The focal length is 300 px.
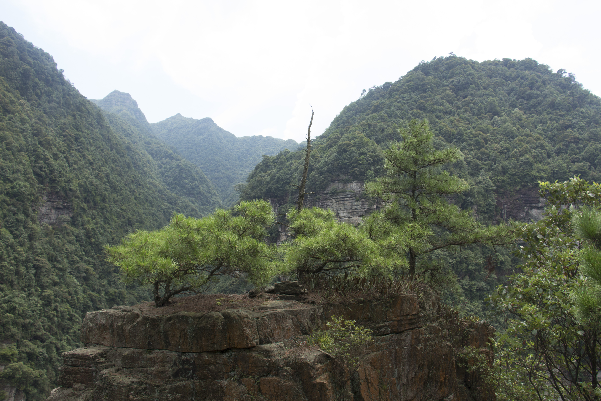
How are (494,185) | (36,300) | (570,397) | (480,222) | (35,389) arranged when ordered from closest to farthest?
(570,397), (480,222), (35,389), (36,300), (494,185)

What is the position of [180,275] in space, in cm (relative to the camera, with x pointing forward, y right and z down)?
(490, -193, 121)

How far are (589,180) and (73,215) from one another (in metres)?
60.4

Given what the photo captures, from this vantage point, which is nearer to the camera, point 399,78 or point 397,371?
point 397,371

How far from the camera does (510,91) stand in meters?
55.6

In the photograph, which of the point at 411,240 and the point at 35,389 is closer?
the point at 411,240

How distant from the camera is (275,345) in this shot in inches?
184

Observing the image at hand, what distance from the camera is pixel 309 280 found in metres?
6.84

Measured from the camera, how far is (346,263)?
27.6ft

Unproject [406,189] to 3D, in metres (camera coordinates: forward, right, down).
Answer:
(8.49, 2.95, -0.29)

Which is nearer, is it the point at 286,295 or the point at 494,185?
the point at 286,295

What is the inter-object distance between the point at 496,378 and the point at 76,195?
50848 mm

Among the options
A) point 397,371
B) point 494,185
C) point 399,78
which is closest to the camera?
point 397,371

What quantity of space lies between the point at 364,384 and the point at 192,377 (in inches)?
112

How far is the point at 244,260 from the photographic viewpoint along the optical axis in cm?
512

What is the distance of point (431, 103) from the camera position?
5194cm

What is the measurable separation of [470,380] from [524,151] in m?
40.0

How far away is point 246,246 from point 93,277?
39.7 meters

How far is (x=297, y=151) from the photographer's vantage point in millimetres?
49969

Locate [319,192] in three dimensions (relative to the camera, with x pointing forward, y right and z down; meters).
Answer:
(41.72, 2.66, -1.06)

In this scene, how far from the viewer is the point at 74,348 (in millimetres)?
30812

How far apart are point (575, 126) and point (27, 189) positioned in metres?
70.6

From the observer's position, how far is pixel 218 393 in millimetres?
4262
